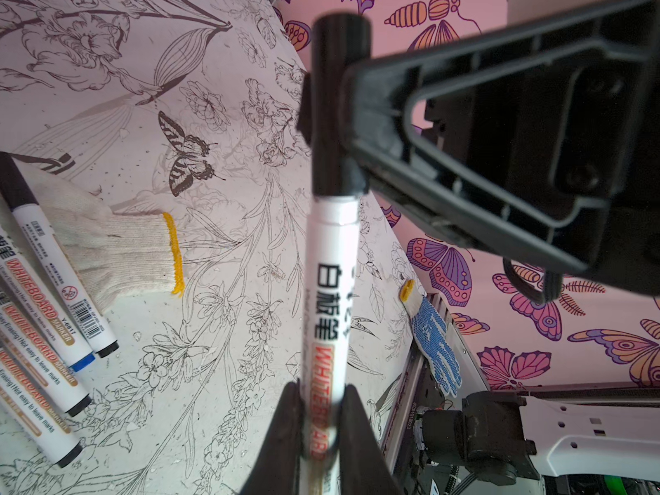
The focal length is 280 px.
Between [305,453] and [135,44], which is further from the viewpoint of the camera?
[135,44]

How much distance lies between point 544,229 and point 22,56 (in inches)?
14.10

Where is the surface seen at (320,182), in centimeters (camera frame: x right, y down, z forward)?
(-0.2, -1.4, 6.4)

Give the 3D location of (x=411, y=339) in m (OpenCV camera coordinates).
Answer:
(0.147, 0.157, 0.515)

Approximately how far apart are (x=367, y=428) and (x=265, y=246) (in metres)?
0.279

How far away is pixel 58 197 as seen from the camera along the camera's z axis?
19.5cm

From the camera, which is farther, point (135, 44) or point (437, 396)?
point (437, 396)

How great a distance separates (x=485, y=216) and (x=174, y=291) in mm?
244

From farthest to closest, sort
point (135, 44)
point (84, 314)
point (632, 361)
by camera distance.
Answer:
1. point (632, 361)
2. point (135, 44)
3. point (84, 314)

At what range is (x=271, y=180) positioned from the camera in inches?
14.78

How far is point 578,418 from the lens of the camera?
0.320 metres

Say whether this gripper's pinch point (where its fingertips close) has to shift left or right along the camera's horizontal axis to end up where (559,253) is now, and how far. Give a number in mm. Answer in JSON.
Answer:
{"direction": "right", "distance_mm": 65}

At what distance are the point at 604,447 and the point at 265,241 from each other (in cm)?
41.1

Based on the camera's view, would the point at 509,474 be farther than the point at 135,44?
Yes

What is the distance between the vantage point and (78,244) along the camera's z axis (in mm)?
194

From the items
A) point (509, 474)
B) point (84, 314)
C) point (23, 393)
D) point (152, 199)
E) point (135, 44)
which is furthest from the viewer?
point (509, 474)

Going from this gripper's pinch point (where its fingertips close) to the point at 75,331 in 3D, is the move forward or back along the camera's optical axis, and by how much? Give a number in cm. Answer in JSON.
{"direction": "forward", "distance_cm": 7.9}

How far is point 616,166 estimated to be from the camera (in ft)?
0.237

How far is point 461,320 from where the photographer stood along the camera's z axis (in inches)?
26.87

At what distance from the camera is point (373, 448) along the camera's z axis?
66mm

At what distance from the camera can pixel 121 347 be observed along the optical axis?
202 mm

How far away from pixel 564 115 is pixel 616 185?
0.021 m

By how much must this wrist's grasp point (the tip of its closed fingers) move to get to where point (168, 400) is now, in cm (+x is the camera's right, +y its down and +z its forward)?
(-12.3, 6.3, 11.8)

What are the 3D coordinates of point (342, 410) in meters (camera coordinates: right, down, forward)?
(0.003, 0.043, 0.078)

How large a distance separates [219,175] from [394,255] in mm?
373

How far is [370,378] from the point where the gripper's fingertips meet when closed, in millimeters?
336

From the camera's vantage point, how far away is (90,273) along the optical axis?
0.194 m
